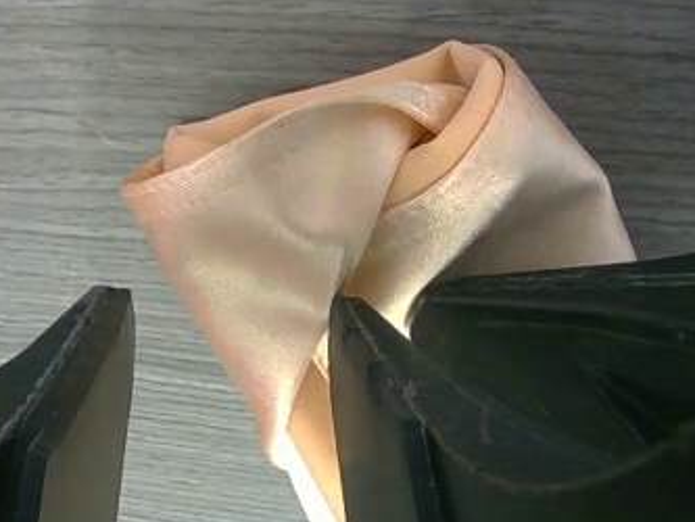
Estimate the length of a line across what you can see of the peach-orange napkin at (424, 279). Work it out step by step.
Real span ≈ 7.4 cm
Edge pixels: (238, 383), (605, 180)
Apparent span = √((605 - 238)² + (383 - 180)²) = 419 px
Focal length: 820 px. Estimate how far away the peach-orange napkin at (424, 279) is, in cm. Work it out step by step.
Distance = focal length · real span / apparent span = 820 · 7.4 / 419 = 14.5 cm
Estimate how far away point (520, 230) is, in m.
0.140
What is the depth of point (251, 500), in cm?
20.4
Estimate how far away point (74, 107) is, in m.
0.177
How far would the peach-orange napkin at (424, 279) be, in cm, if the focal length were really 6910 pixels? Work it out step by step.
Distance = focal length · real span / apparent span = 6910 · 7.4 / 419 = 122.0 cm
